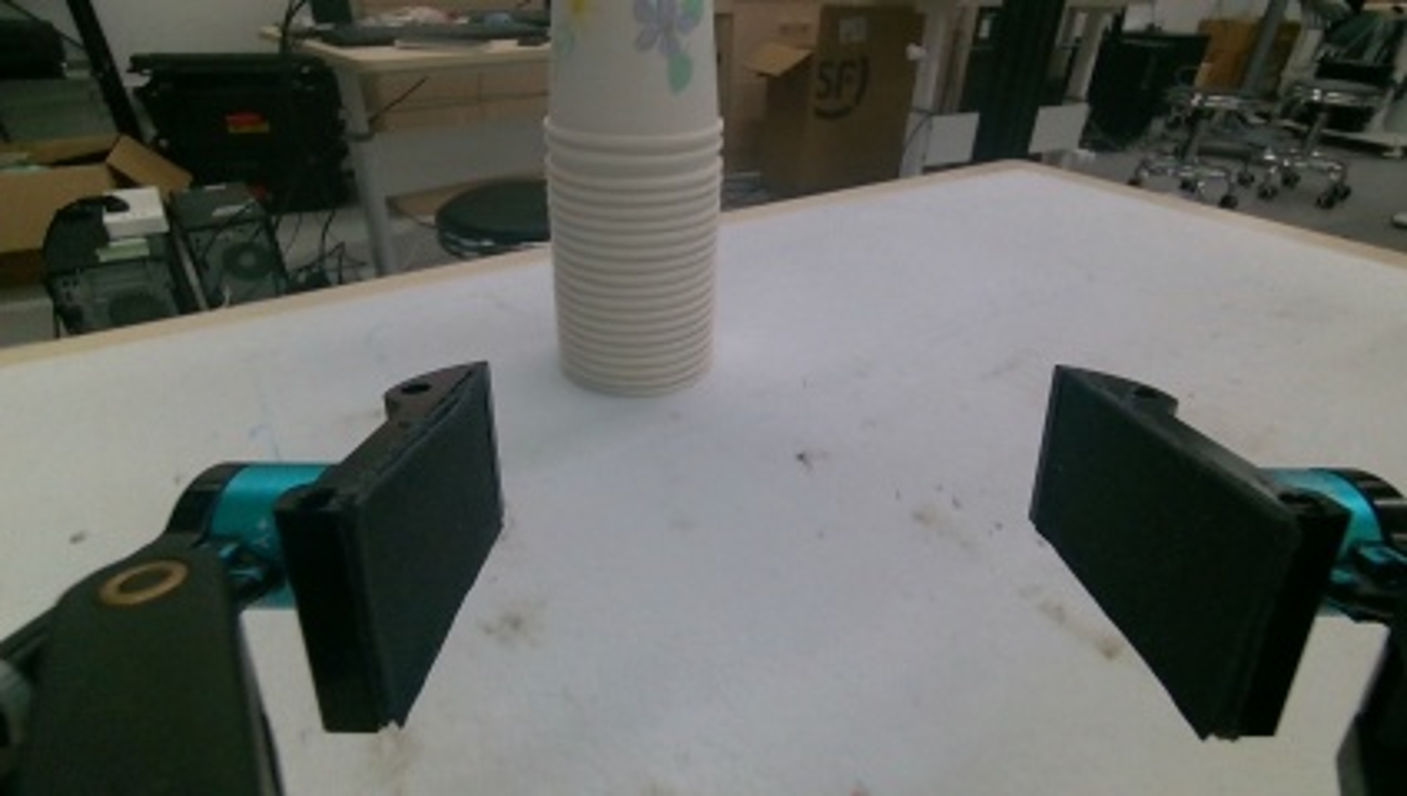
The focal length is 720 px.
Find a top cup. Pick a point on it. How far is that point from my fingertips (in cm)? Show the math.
Where the fingertips would meet: pixel (765, 444), depth ≈ 11.4 cm
Top cup: pixel (632, 44), depth ≈ 24.7 cm
Forward = object depth - fingertip depth = 24.7 - 11.4 = 13.3 cm
Right of the fingertips ≈ -3.4 cm
Down from the fingertips ≈ -12.9 cm
Total distance = √(forward² + right² + down²) = √(13.3² + (-3.4)² + (-12.9)²) = 18.8 cm
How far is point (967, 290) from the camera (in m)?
0.428
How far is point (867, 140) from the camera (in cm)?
269.3
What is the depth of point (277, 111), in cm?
229.6
